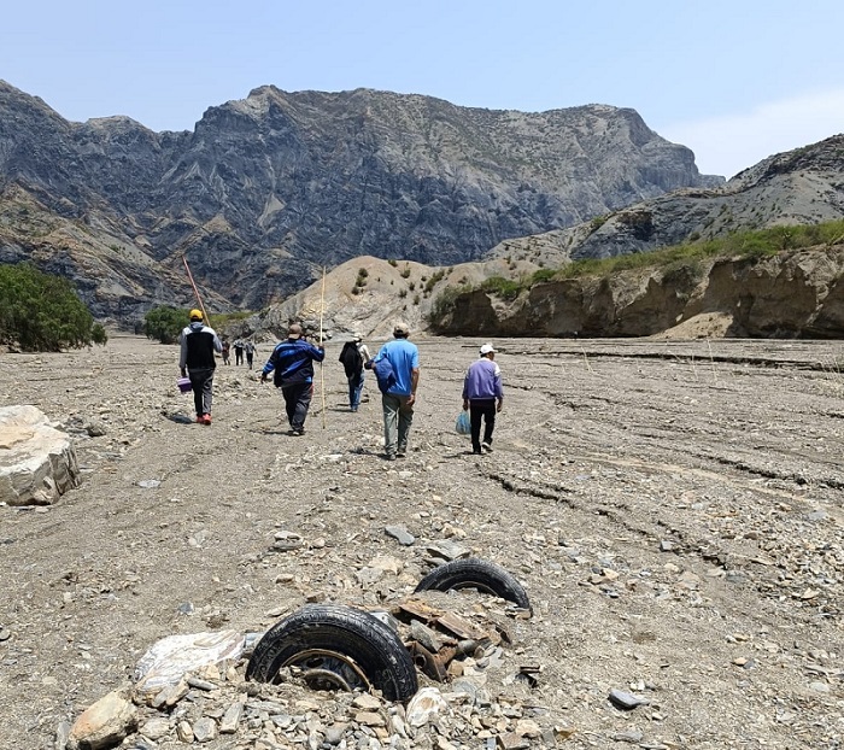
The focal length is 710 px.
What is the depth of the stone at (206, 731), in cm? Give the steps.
Edges: (204, 717), (204, 742)
Physical span ≈ 12.1 cm
Span in pixels = 742 - 717 = 25 px
Depth = focal length × physical span / span in pixels = 710 × 12.1 / 25 = 343.6 cm
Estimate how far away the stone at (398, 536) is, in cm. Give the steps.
Edges: (387, 525), (413, 544)
Physical span ≈ 32.3 cm
Span in pixels = √((413 - 387)² + (544 - 525)²) = 32 px
Depth = focal length × physical span / span in pixels = 710 × 32.3 / 32 = 716.7 cm
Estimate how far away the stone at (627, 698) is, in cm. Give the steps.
Edges: (608, 696), (648, 704)
Physical span ≈ 23.9 cm
Span in pixels = √((648 - 608)² + (704 - 696)²) = 41 px
Depth = focal length × physical span / span in pixels = 710 × 23.9 / 41 = 413.9 cm
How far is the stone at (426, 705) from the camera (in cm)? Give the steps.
Edges: (407, 722), (440, 692)
Physical span ≈ 24.0 cm
Span in pixels = √((440 - 407)² + (722 - 692)²) = 45 px
Depth = focal length × physical span / span in pixels = 710 × 24.0 / 45 = 378.7 cm
